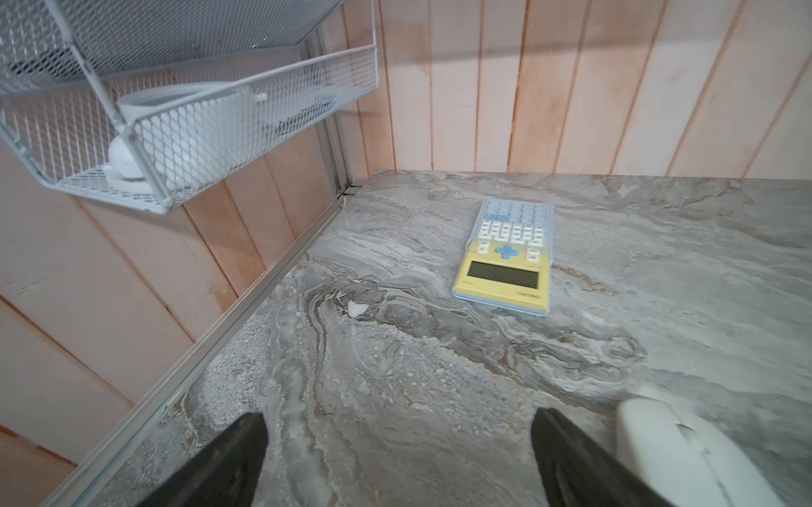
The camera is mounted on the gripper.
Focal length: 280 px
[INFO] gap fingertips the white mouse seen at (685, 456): 149 millimetres
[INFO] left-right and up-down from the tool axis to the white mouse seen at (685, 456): right: 138 millimetres, down: 53 millimetres
